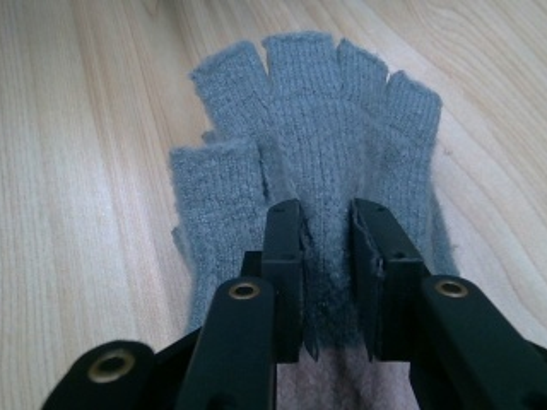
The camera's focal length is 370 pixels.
- Report the depth value at the surface at 373,339.
A. 0.9in B. 3.0in C. 1.7in D. 5.5in
- B. 3.0in
- How far does the camera sit from the grey knitted fingerless glove at 318,135?
A. 5.6in B. 8.0in C. 4.0in
- C. 4.0in
- Hey, which is nearer the camera, the surface at 118,251 or the surface at 274,219?
A. the surface at 118,251 B. the surface at 274,219
- B. the surface at 274,219
- Tell me which of the surface at 337,327 and the surface at 105,23 sits nearer to the lens.
A. the surface at 337,327 B. the surface at 105,23
- A. the surface at 337,327
- How far are the surface at 337,327 and the surface at 274,219 from each other?
A. 0.7in B. 0.3in C. 1.3in
- C. 1.3in
- If I'm looking through this camera, how far away is the surface at 380,67?
A. 7.3in B. 3.6in C. 2.5in D. 5.1in
- D. 5.1in
- what depth is the surface at 194,41 at
A. 17.3in B. 37.7in C. 82.3in D. 7.9in
- D. 7.9in
